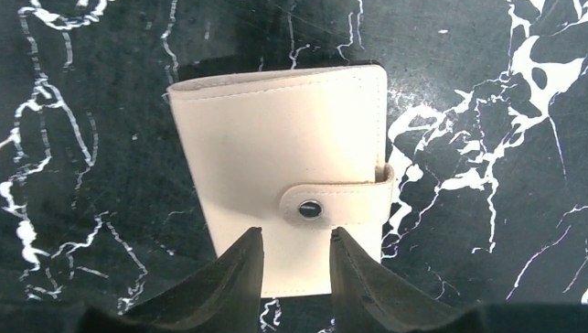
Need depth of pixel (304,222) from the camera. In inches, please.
6.2 inches or so.

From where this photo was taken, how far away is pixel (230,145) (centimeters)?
Maybe 14.8 centimeters.

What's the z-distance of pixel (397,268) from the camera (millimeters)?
Depth: 203 millimeters.

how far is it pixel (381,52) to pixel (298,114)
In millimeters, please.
They're about 40 millimeters apart.

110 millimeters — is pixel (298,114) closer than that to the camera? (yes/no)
no

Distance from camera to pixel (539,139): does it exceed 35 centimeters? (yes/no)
no

